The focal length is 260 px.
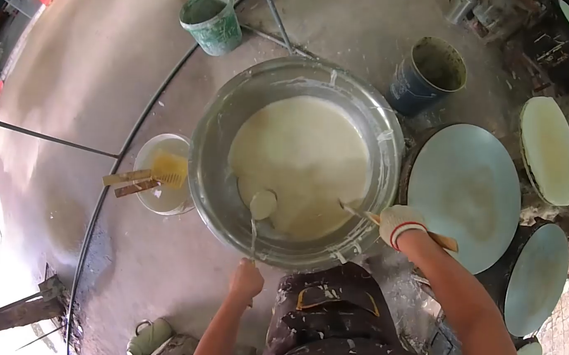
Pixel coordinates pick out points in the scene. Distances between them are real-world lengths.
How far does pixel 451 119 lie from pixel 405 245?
1.484 meters

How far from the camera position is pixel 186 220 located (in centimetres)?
138.7

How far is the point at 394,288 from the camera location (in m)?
1.275

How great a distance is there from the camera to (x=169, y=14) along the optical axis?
5.626 ft

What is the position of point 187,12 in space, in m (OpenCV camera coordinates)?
(-0.653, -1.072, 1.304)

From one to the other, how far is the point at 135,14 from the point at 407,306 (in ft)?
10.565

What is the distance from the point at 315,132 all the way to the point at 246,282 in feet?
1.533

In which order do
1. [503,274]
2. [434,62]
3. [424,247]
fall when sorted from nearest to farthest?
[424,247] → [503,274] → [434,62]

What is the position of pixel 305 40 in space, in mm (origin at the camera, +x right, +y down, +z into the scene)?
(114, -881, 1449)

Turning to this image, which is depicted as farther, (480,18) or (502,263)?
(480,18)

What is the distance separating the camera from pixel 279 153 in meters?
0.758

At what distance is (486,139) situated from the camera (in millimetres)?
502

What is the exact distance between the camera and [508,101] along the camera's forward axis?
4.353 feet

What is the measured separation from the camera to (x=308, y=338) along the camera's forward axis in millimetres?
347

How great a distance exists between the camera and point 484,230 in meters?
0.503

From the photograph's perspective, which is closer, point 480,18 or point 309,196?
point 309,196

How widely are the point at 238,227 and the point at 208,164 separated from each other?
204 mm

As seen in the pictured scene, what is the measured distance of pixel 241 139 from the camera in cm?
77.5

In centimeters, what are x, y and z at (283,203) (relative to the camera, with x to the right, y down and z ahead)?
(-0.4, 8.1, 77.2)

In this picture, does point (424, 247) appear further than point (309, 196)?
No

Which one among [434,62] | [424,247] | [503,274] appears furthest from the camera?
[434,62]

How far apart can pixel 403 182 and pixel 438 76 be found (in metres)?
1.153

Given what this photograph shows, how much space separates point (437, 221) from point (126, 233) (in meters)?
1.655
